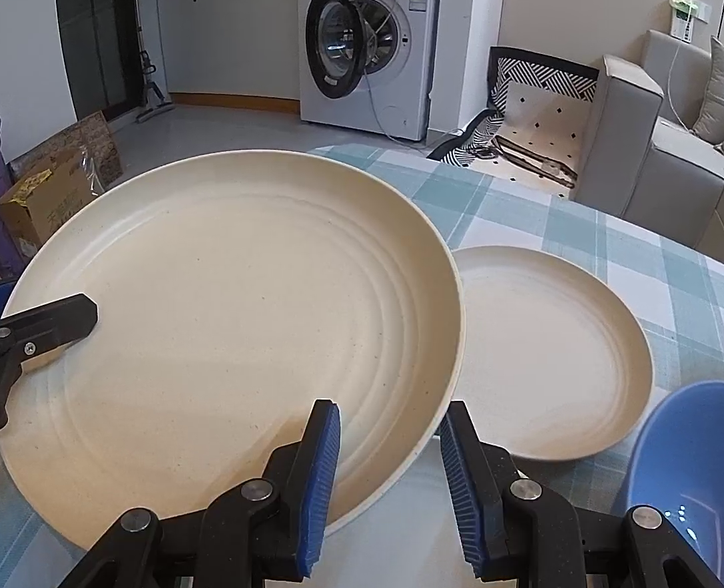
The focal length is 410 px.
- sensor-to-smaller cream plate seen at column 543, row 352 distance: 0.281 m
- distance from camera to the large plate seen at column 236, row 319: 0.164 m
- extra depth of the spot at pixel column 495, row 59 over the spot at pixel column 281, row 318: 1.502 m
- the spot at pixel column 425, row 502 or the spot at pixel column 362, row 365 farther away: the spot at pixel column 425, row 502
- the spot at pixel column 50, row 208 depth estimate: 0.987 m
- the spot at pixel column 459, row 305 depth (from camera): 0.137 m
- camera-to-spot at pixel column 256, row 44 distance: 1.769 m
- point-to-point distance the large plate seen at column 236, row 319–the smaller cream plate seen at column 543, row 352: 0.222 m
